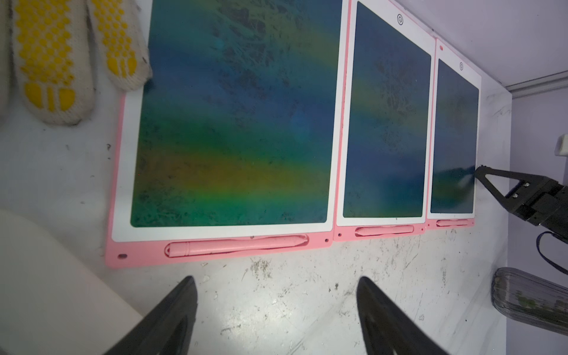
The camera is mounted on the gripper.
to point at the yellow-dotted glove seen at 52,61 how must the gripper move in left right and up down
A rough figure will do.

Left 5 inches, up 4 inches.

